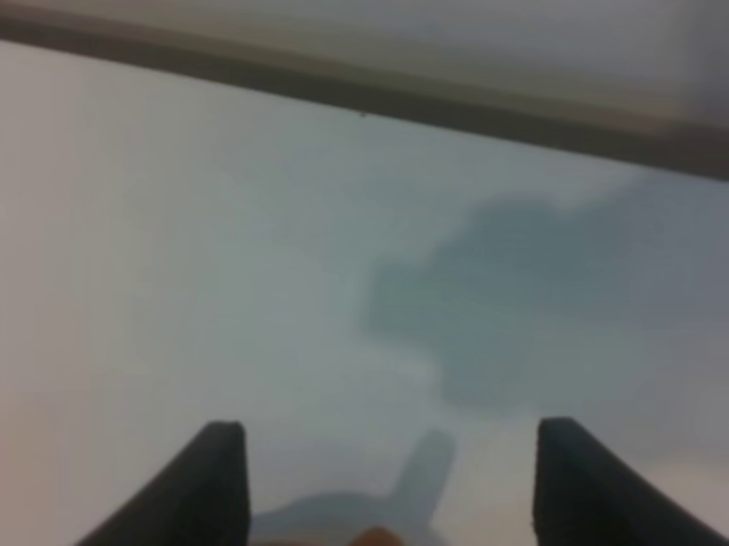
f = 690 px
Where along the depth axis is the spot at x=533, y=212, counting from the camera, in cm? Estimated at 22.8 cm.
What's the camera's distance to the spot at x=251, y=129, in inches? 10.0 in from the camera.
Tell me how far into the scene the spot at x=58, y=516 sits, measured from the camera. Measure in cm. It's 23.5 cm away.
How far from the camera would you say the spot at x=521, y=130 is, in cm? Maybe 28.8 cm.
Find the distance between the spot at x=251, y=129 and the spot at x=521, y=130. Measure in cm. Looks like 11.1 cm.
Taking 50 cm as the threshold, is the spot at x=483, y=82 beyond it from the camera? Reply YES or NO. NO
